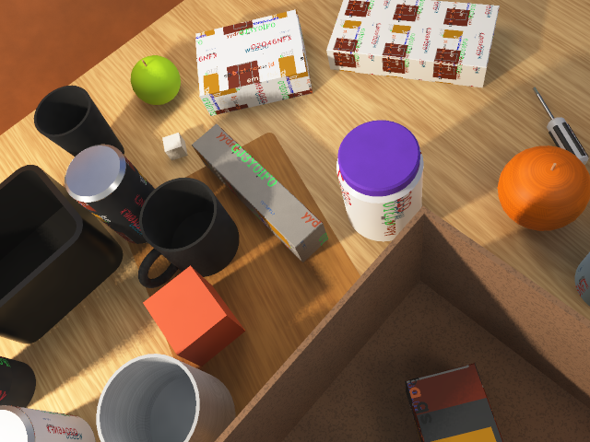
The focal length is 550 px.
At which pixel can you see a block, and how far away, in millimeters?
[174, 146], 668 millimeters

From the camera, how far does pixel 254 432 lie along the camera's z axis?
0.426m

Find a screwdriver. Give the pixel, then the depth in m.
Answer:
(562, 133), 0.582 m

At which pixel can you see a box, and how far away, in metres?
[252, 63], 0.668 metres

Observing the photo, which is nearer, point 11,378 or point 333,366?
point 333,366

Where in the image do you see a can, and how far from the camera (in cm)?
(109, 189), 53.8 cm

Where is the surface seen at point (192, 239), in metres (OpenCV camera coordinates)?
(-0.118, 0.022, 0.632)

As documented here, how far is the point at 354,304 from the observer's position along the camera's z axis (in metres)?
0.421

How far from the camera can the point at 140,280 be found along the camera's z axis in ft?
1.845

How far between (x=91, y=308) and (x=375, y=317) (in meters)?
0.327

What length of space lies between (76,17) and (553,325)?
656 mm

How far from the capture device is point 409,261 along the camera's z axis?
1.559 feet

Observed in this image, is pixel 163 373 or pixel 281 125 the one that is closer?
pixel 163 373

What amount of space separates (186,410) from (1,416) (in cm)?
16.6

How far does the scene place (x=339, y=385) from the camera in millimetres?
538

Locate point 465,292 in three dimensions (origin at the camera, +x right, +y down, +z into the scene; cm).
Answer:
(15.1, 6.4, 49.0)

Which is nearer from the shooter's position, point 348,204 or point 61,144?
point 348,204

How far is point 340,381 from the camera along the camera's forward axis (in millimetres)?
539

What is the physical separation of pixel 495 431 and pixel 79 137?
50.9cm

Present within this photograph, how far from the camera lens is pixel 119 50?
781 mm

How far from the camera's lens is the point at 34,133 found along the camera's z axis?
2.451 ft
